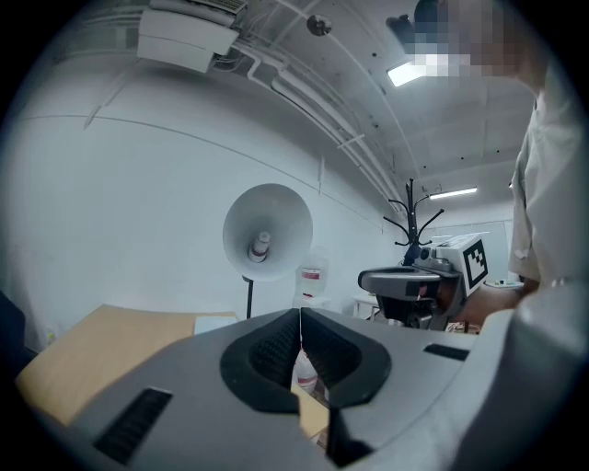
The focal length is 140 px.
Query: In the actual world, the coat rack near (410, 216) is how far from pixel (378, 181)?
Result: approximately 80 inches
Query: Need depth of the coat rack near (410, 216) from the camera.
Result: approximately 29 inches
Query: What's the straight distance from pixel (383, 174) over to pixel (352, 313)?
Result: approximately 99 inches
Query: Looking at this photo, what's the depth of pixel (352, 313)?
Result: approximately 86 inches
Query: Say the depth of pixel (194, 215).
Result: approximately 35 inches
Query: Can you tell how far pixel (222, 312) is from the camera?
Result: approximately 38 inches
